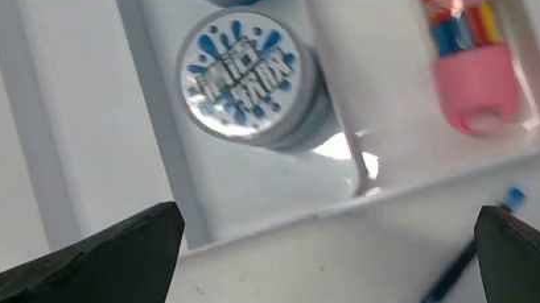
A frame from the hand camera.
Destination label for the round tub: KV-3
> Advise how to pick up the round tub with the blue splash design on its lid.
Grip it by its sides.
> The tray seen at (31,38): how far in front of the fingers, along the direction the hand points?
18.3 cm.
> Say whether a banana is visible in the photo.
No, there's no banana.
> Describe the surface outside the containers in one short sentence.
It is a plain, pale, whitish surface.
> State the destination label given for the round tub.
The round tub's destination label is KV-3.
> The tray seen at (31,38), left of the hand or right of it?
Left.
